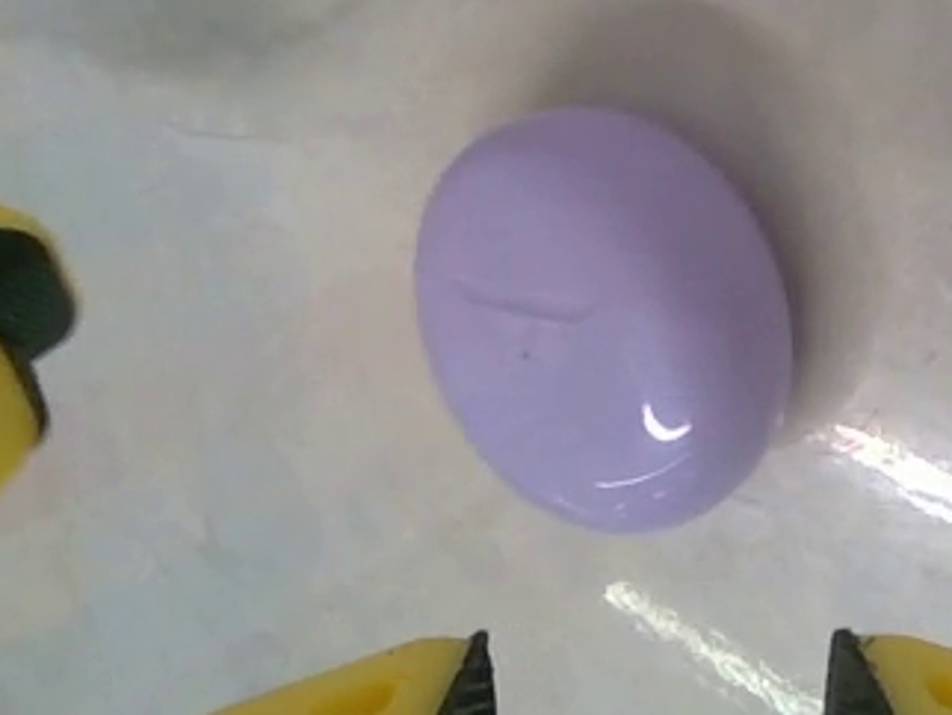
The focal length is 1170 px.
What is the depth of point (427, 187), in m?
0.165
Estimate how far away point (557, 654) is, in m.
0.176
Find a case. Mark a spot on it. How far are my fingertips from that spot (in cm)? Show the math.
Where the fingertips would meet: pixel (657, 695), depth ≈ 9.3 cm
Case: pixel (604, 323), depth ≈ 11.8 cm
Forward = object depth - fingertip depth = 11.8 - 9.3 = 2.5 cm
Right of the fingertips ≈ -0.5 cm
Down from the fingertips ≈ -2.8 cm
Distance = √(forward² + right² + down²) = √(2.5² + (-0.5)² + (-2.8)²) = 3.8 cm
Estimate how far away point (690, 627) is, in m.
0.156
